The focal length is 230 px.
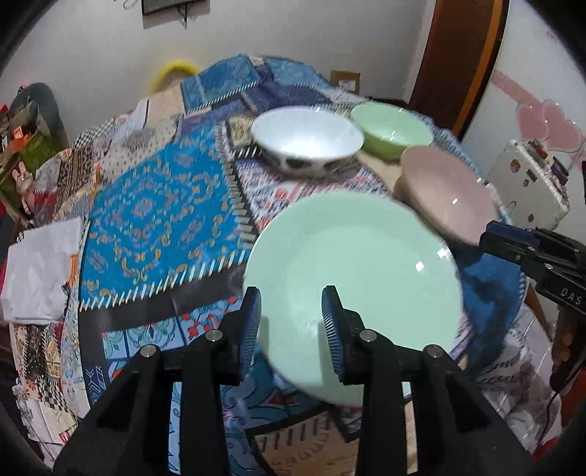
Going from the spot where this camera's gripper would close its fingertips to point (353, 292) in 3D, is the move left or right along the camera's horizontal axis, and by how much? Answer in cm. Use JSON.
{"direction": "right", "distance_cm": 4.9}

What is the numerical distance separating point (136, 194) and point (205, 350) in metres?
0.29

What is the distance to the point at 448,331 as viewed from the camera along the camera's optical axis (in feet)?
0.46

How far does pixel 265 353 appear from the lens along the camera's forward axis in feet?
0.44

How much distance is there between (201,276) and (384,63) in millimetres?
2215

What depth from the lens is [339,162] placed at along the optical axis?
0.25m

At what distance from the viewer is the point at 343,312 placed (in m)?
0.10

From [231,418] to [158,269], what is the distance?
0.518ft

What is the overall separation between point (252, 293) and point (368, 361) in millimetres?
67

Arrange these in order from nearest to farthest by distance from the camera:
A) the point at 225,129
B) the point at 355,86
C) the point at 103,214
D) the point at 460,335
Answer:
the point at 460,335
the point at 103,214
the point at 225,129
the point at 355,86

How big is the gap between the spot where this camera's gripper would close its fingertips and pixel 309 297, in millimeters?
43

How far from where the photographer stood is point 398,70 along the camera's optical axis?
1541 mm

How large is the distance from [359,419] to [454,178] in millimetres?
320

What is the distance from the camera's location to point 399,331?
0.506 ft

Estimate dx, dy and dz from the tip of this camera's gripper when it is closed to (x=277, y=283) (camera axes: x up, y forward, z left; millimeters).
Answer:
(-1, 39, 13)

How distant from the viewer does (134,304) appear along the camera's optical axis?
0.18 meters

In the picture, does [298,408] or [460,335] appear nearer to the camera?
[298,408]

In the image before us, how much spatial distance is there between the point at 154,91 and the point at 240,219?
4.852ft

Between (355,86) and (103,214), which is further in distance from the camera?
(355,86)

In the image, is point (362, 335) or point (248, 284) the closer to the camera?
point (362, 335)

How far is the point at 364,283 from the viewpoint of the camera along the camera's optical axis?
0.18m

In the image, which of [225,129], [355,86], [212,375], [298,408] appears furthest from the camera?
[355,86]

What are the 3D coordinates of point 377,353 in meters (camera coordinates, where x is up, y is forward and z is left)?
(-0.040, 0.067, -0.029)

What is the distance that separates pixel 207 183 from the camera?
26.4 cm

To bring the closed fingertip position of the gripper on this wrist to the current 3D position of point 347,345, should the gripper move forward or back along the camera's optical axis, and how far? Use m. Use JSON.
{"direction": "back", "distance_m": 0.056}

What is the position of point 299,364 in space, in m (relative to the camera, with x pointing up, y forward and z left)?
(-0.086, 0.135, -0.004)

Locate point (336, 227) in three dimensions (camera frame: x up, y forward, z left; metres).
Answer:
(0.008, 0.205, -0.039)
